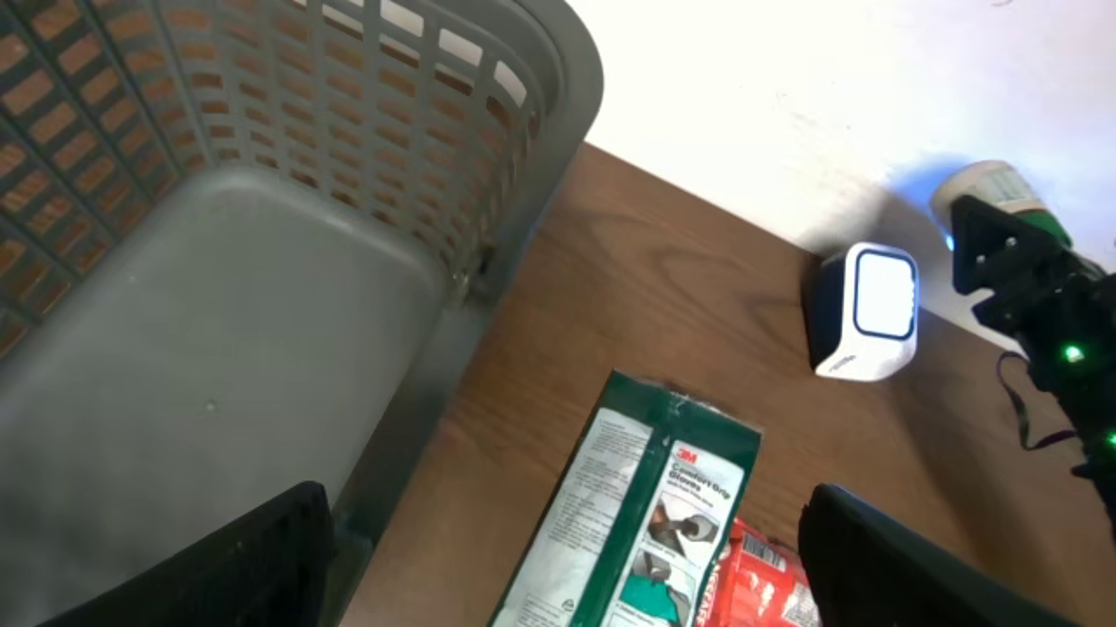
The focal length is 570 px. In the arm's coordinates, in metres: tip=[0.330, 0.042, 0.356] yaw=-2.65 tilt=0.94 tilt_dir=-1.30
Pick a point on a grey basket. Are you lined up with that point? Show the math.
Grey basket: at (523, 105)
Spot straight below the gripper: (410, 570)
Gap right in the picture ~ 0.013 m
Gap up in the picture ~ 0.209 m
Picture right, in the arm's axes = (cos(yaw), sin(yaw)) = (cos(-2.65), sin(-2.65)) = (-0.882, -0.472)
Picture up, in the arm's axes = (-sin(yaw), cos(yaw)) = (0.472, -0.882)
Move = gap right * picture right + gap up * picture up = 0.013 * (-0.882, -0.472) + 0.209 * (0.472, -0.882) = (0.087, -0.190) m
Goal = tip + move = (0.330, 0.042) + (0.087, -0.190) = (0.417, -0.148) m
Length of the move = sqrt(0.087**2 + (-0.190)**2) = 0.209 m
Lined up (within 0.02 m)? 0.209 >= 0.02, so no
